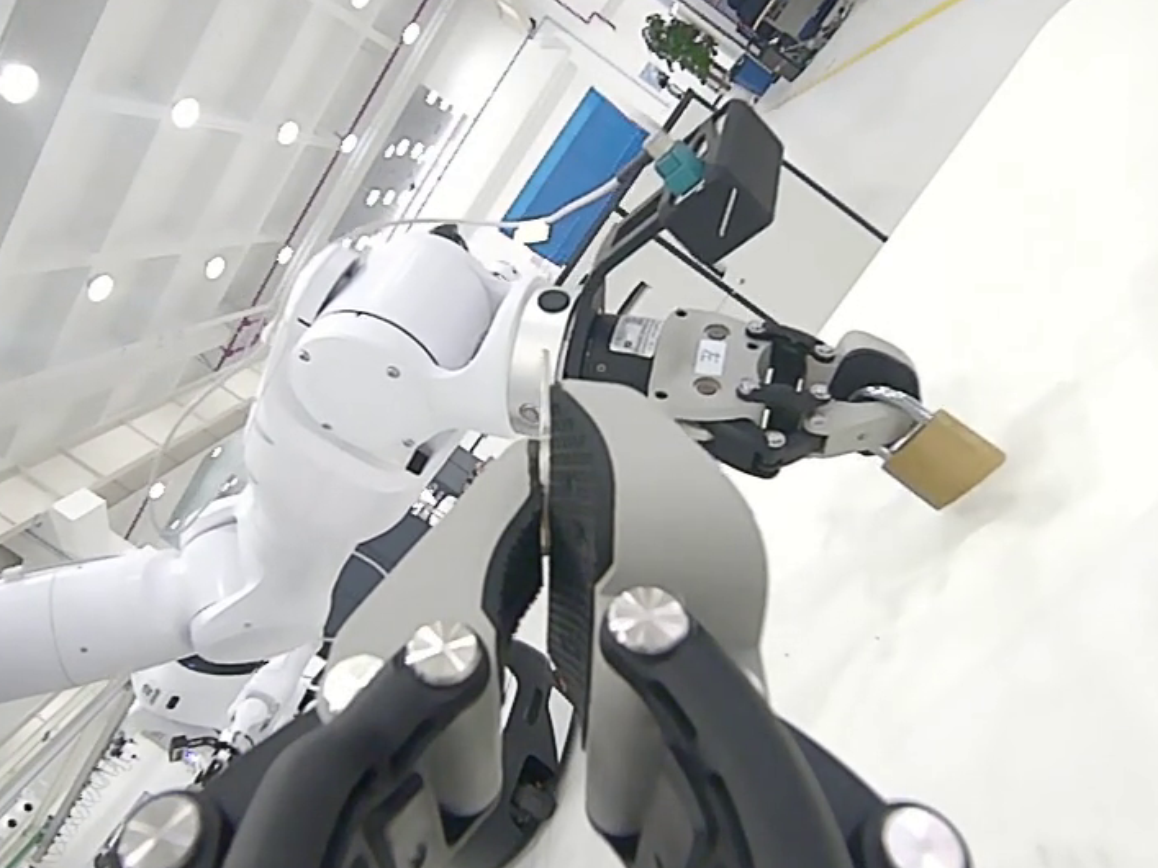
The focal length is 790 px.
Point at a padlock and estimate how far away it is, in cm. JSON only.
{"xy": [939, 461], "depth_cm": 34.7}
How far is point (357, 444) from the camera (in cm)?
40.2
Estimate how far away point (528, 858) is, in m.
0.58
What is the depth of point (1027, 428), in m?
0.34
